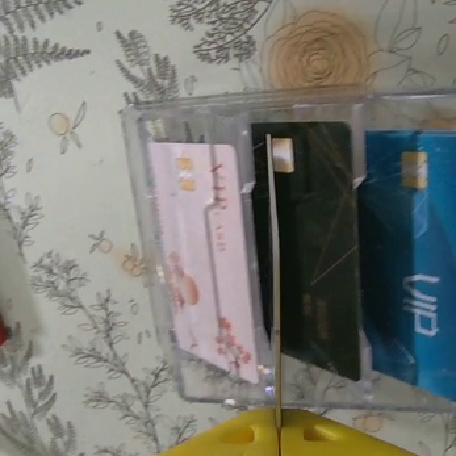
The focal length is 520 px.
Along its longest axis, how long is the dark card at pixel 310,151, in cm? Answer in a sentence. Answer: The maximum extent of the dark card at pixel 310,151 is roughly 8.3 cm.
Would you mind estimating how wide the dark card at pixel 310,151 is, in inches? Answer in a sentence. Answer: The span of the dark card at pixel 310,151 from edge to edge is 1.3 in.
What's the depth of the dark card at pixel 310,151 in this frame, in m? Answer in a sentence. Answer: The dark card at pixel 310,151 is at a depth of 0.157 m.
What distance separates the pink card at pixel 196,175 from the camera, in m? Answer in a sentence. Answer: The camera is separated from the pink card at pixel 196,175 by 0.176 m.
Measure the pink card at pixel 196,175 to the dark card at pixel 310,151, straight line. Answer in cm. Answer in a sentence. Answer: The dark card at pixel 310,151 lies at a distance from the pink card at pixel 196,175 of about 4.2 cm.
